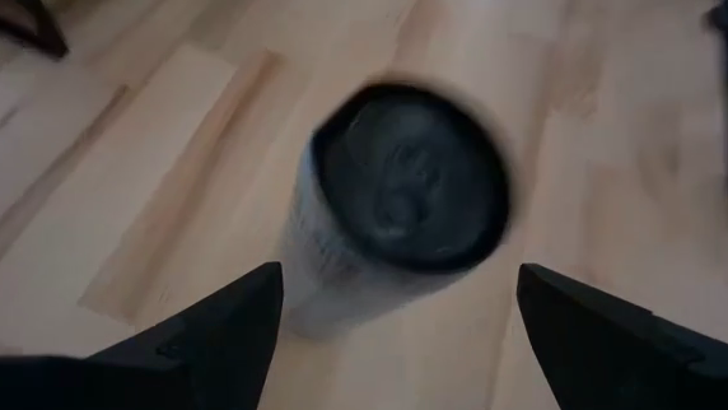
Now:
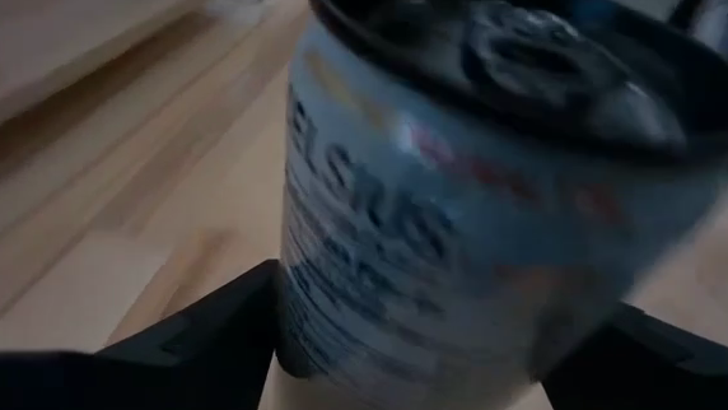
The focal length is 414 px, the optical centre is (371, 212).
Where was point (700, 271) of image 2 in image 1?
[643, 151]
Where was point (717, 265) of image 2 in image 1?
[660, 149]
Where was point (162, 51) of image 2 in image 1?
out of view
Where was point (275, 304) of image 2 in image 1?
on the gripper
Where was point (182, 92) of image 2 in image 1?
out of view
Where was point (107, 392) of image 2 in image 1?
on the gripper
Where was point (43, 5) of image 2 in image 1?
out of view
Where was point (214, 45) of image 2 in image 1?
out of view
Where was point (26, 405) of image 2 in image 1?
on the gripper
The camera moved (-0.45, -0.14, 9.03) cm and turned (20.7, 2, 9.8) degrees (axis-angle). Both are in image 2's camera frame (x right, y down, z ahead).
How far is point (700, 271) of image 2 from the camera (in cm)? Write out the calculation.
Match in image 1: (643, 151)
Lens distortion: small
Corrected for the turn = (643, 151) rotated by (-20.7, -2, -9.8) degrees = (620, 258)
Shift in x = 620 - 700 = -80 px
Pixels from centre = 620 - 371 = 249 px
Depth = (focal length · move right - pixels from centre · move ahead) / shift = (414 · (-0.45) - 249 · 9.03) / (-80) = (-186.3 - 2248.47) / (-80) = -2434.77 / (-80) = 30.4 cm
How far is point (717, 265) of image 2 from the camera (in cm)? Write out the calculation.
Match in image 1: (660, 149)
Lens distortion: small
Corrected for the turn = (660, 149) rotated by (-20.7, -2, -9.8) degrees = (635, 253)
Shift in x = 635 - 717 = -82 px
Pixels from centre = 635 - 371 = 264 px
Depth = (focal length · move right - pixels from centre · move ahead) / shift = (414 · (-0.45) - 264 · 9.03) / (-82) = (-186.3 - 2383.92) / (-82) = -2570.22 / (-82) = 31.3 cm
